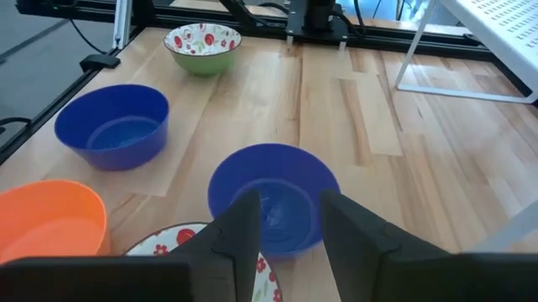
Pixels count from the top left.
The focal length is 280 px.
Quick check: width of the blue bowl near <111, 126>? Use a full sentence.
Side to side, the width of the blue bowl near <111, 126> is about 112 millimeters.
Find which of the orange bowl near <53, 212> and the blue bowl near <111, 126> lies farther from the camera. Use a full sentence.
When the orange bowl near <53, 212> and the blue bowl near <111, 126> are compared by camera distance, the farther is the blue bowl.
